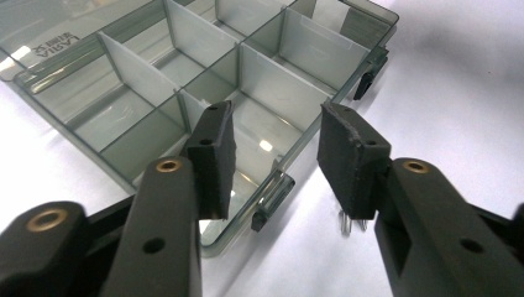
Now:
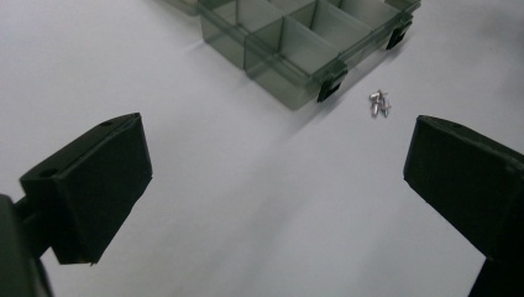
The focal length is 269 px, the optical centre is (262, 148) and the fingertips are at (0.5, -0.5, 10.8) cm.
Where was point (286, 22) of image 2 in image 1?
[183, 101]
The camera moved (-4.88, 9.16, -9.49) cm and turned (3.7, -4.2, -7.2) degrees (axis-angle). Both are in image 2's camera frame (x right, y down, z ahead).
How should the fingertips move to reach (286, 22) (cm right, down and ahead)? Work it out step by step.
Same point in image 1: (183, 101)
Lens distortion: small
Without the rotation = (183, 101) rotated by (-3.7, 4.2, 7.2) degrees = (210, 111)
Parallax in y = 111 - 22 = 89 px
Pixels from centre = 111 - 148 = -37 px
Depth = (focal length * move down - pixels from centre * move ahead) / parallax = (269 * 9.16 - (-37) * (-9.49)) / 89 = (2464.04 - 351.13) / 89 = 2112.91 / 89 = 23.7 cm
Right of the camera = (x - centre x) * depth / focal length = (286 - 262) * 23.7 / 269 = 2.1 cm
Down from the camera = (y - centre y) * depth / focal length = (22 - 148) * 23.7 / 269 = -11.1 cm
From the fingertips = (right, down, depth) - fingertips = (2.1, -11.1, 23.7) - (0.5, -0.5, 10.8) = (1.6, -10.6, 12.9) cm
Would the fingertips close on that exact spot? no
